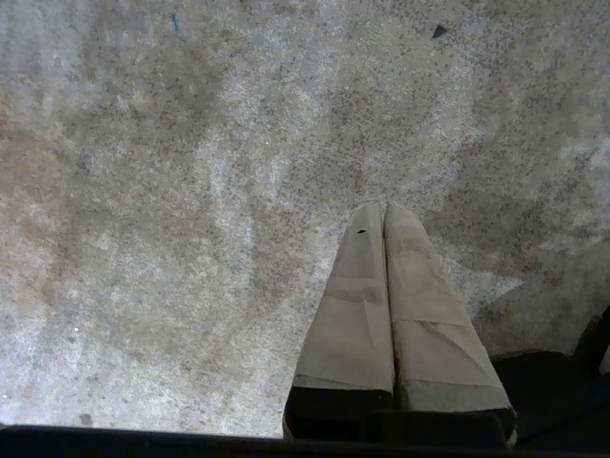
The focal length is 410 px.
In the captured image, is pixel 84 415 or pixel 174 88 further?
pixel 84 415

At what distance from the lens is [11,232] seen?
1.689 feet

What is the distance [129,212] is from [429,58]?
361 mm

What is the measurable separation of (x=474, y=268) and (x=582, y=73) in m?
0.223

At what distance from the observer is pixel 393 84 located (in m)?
0.401

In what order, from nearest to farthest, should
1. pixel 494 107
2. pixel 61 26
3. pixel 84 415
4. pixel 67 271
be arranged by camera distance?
pixel 494 107
pixel 61 26
pixel 67 271
pixel 84 415

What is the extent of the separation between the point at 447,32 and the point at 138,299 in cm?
45.5

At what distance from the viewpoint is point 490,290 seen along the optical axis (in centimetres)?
46.3

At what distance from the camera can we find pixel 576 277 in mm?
445

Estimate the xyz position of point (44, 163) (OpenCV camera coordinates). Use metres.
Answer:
(-0.283, -0.072, 0.477)

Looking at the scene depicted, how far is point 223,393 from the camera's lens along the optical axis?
1.821 ft

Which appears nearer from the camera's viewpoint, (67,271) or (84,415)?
(67,271)

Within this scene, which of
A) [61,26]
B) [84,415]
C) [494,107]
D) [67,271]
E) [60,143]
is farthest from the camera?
[84,415]

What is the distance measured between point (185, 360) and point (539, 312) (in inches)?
17.53

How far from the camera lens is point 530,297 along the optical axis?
46.0cm

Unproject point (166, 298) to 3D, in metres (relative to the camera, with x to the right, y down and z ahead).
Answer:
(-0.167, 0.085, 0.516)

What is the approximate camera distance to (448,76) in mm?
392

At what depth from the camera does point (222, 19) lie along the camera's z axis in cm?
40.3

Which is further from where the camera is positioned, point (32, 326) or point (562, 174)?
point (32, 326)

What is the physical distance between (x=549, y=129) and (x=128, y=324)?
1.754 feet

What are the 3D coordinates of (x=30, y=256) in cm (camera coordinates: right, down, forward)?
(-32.7, 3.4, 52.2)

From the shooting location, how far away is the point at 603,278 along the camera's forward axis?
44.1cm

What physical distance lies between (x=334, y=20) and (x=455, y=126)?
0.156 m
